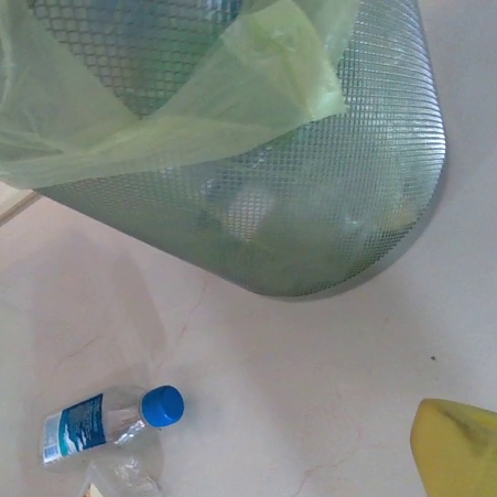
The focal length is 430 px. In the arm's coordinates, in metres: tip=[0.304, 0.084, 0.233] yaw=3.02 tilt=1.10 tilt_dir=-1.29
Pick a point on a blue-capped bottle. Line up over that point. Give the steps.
Blue-capped bottle: pixel (106, 418)
Spot straight below the gripper: (431, 468)
Gap right in the picture: about -0.222 m
Gap up in the picture: about 0.041 m
Picture right, in the arm's axes = (cos(yaw), sin(yaw)) = (cos(3.02), sin(3.02)) = (-0.993, 0.121)
Picture up, in the arm's axes = (-sin(yaw), cos(yaw)) = (-0.121, -0.993)
Move = gap right * picture right + gap up * picture up = -0.222 * (-0.993, 0.121) + 0.041 * (-0.121, -0.993) = (0.215, -0.068) m
Target = tip + move = (0.304, 0.084) + (0.215, -0.068) = (0.519, 0.016) m
Length of the move = sqrt(0.215^2 + (-0.068)^2) = 0.225 m
Lined up already (within 0.02 m)? 0.225 >= 0.02, so no
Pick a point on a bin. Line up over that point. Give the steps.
Bin: pixel (284, 165)
Spot straight below the gripper: (431, 468)
Gap right in the picture: about 0.000 m
Gap up in the picture: about 0.114 m
Picture right, in the arm's axes = (cos(yaw), sin(yaw)) = (cos(3.02), sin(3.02)) = (-0.993, 0.121)
Picture up, in the arm's axes = (-sin(yaw), cos(yaw)) = (-0.121, -0.993)
Move = gap right * picture right + gap up * picture up = 0.000 * (-0.993, 0.121) + 0.114 * (-0.121, -0.993) = (-0.014, -0.113) m
Target = tip + move = (0.304, 0.084) + (-0.014, -0.113) = (0.290, -0.029) m
Length of the move = sqrt((-0.014)^2 + (-0.113)^2) = 0.114 m
Lined up already (within 0.02 m)? 0.114 >= 0.02, so no
